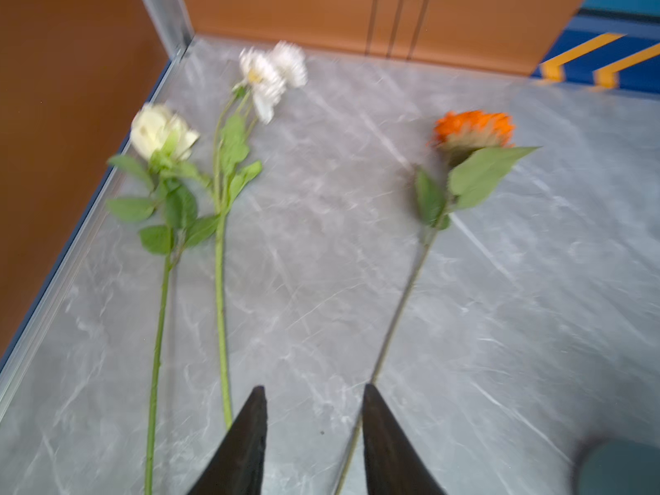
How far off is the table at (486, 342) from whoever took this picture?
1) 16 centimetres
2) 30 centimetres
3) 55 centimetres
4) 103 centimetres
2)
Estimate depth: the spot at (467, 147).
1) 67 centimetres
2) 32 centimetres
2)
How much distance lies between the table at (486, 342) and the spot at (553, 25), point to point?
1) 71 centimetres
2) 44 centimetres
2)
From this vantage point, how far off is the spot at (16, 315)?
1) 30 centimetres
2) 42 centimetres
3) 21 centimetres
1)
Estimate depth: the spot at (327, 292).
1) 20 centimetres
2) 14 centimetres
3) 31 centimetres
3)
How far from the camera would you say the spot at (328, 384) is?
1) 27 centimetres
2) 54 centimetres
3) 109 centimetres
1)
Could you estimate how much farther the spot at (553, 25) is from the camera than the spot at (450, 298)?
1) 5 centimetres
2) 11 centimetres
2)
How far from the camera would you say the spot at (28, 97) is?
1) 14 centimetres
2) 28 centimetres
3) 55 centimetres
4) 7 centimetres
2)
